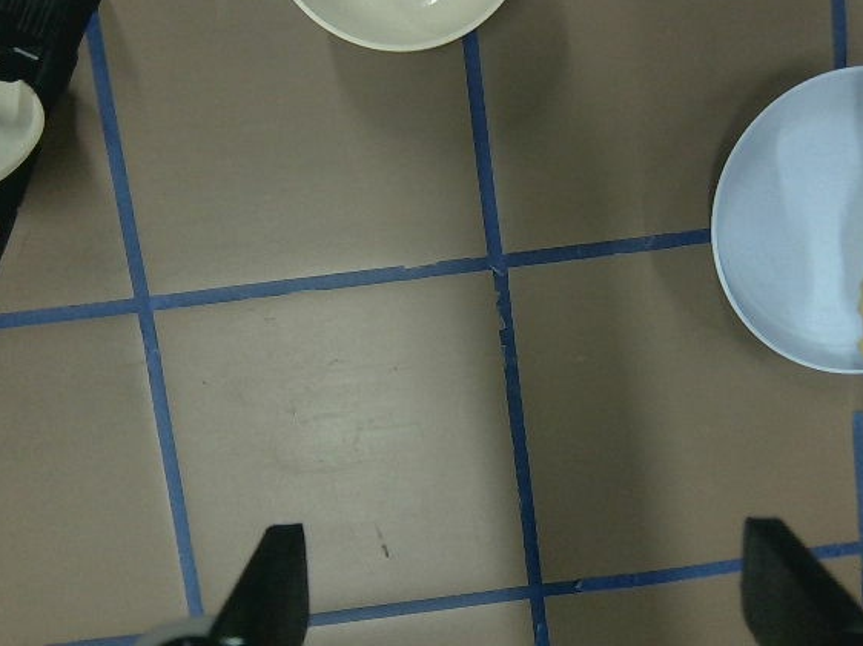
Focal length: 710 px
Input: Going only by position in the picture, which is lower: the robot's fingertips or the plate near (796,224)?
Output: The robot's fingertips.
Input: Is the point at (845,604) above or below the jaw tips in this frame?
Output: Below.
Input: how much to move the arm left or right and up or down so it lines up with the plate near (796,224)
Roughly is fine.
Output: Right 21 cm and up 6 cm.
